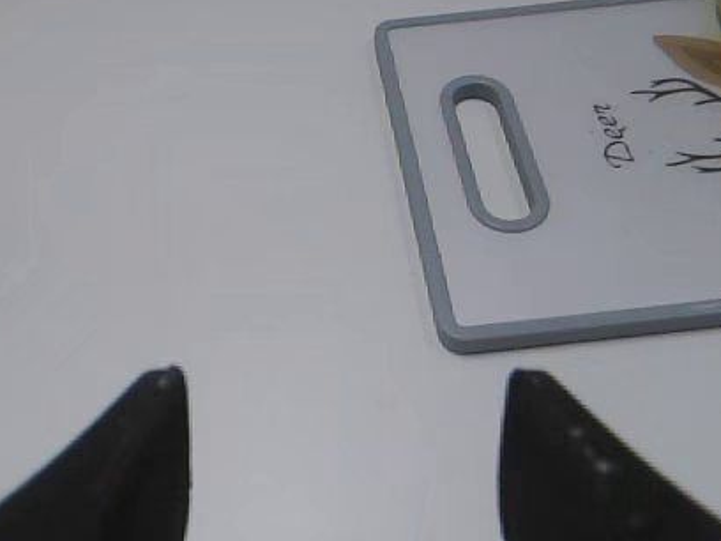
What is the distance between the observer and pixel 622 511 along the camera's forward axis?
3.37 inches

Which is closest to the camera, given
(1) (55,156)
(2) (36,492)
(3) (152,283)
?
(2) (36,492)

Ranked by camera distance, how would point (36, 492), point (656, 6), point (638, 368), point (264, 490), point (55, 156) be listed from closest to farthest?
point (36, 492) < point (264, 490) < point (638, 368) < point (55, 156) < point (656, 6)

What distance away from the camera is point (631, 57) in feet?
1.608

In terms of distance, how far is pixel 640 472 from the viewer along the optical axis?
9.3cm

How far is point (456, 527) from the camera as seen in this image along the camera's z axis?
34.6cm

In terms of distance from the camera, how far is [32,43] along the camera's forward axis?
516 mm

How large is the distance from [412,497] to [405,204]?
150 millimetres

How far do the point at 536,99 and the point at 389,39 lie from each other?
0.311ft

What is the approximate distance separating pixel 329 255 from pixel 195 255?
0.066 meters

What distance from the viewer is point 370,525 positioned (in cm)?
34.6

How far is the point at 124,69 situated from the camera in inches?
19.71

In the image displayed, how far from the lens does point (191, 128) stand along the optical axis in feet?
1.548

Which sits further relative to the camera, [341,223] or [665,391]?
[341,223]

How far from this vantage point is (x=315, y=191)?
0.444 m

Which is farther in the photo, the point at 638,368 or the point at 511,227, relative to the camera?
the point at 511,227

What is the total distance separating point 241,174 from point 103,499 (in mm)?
376

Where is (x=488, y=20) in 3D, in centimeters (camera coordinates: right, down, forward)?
(7.6, -14.9, 51.1)

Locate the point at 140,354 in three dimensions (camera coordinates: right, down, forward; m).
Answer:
(-0.099, 0.038, 0.390)

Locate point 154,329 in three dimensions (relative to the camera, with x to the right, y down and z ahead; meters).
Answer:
(-0.094, 0.027, 0.398)

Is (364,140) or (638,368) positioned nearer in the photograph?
(638,368)

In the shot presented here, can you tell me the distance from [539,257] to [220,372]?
0.157 meters

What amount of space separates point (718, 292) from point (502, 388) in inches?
4.26
